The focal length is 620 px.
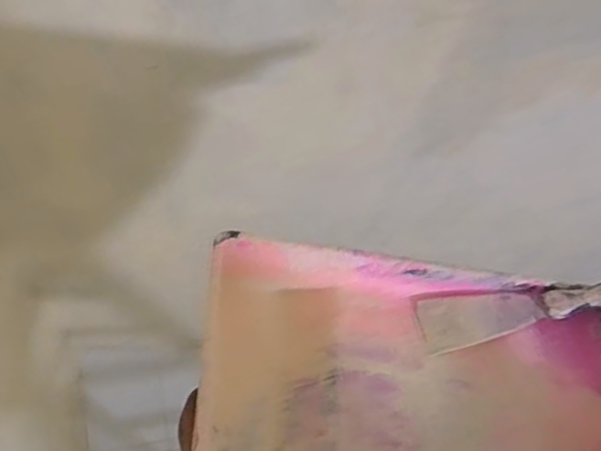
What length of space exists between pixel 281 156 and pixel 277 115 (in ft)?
0.28

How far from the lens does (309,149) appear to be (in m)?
1.08

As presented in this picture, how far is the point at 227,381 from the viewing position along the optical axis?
519 millimetres

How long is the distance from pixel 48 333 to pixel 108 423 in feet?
1.87

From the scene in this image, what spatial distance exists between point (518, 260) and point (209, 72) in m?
0.77

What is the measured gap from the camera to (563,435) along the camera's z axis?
0.53 meters

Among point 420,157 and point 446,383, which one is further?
point 420,157

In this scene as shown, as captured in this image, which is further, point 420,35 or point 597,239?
point 597,239

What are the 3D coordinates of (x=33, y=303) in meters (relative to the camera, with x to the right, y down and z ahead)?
(-0.773, 0.225, 1.709)

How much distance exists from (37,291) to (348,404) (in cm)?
141.5

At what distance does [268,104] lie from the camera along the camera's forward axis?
992 mm

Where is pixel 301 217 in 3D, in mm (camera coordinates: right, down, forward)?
(0, -14, 1149)

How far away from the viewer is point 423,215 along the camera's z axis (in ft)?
4.02

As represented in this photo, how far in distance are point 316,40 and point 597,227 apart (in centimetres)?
71.9

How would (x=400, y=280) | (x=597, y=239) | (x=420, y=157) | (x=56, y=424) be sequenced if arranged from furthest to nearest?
(x=56, y=424) → (x=597, y=239) → (x=420, y=157) → (x=400, y=280)

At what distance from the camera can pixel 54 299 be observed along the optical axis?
5.777ft

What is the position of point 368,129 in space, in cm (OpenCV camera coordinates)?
(11.2, -16.1, 106.7)

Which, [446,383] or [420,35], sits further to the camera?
[420,35]

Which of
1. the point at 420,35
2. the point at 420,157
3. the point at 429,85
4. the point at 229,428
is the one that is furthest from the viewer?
the point at 420,157

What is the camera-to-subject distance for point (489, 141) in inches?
46.07

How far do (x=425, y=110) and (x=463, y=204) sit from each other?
0.26 metres

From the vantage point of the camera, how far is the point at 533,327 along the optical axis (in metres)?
0.57

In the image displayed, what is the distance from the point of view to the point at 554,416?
539 mm
